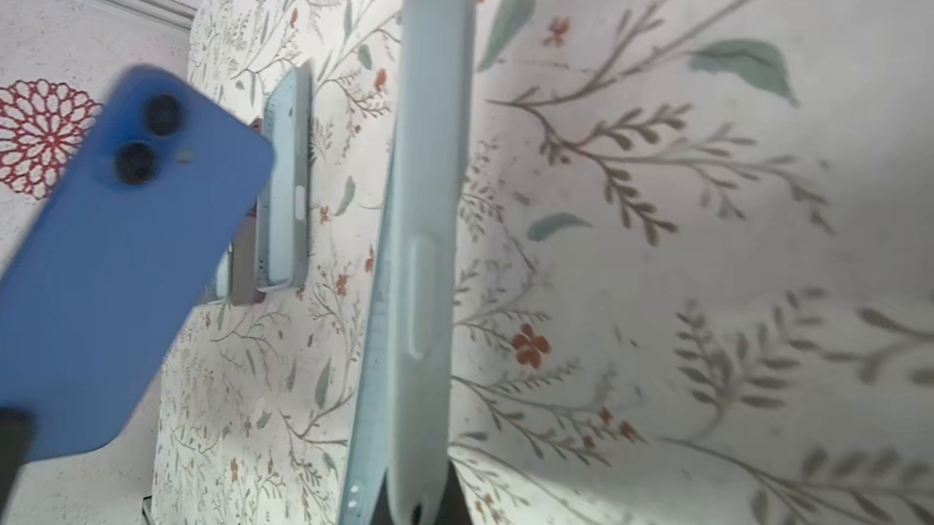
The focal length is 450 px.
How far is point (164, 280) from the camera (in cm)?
18.5
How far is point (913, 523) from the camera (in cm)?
8.3
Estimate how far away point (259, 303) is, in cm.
36.3
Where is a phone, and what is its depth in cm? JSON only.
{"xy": [97, 290], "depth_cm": 16.6}
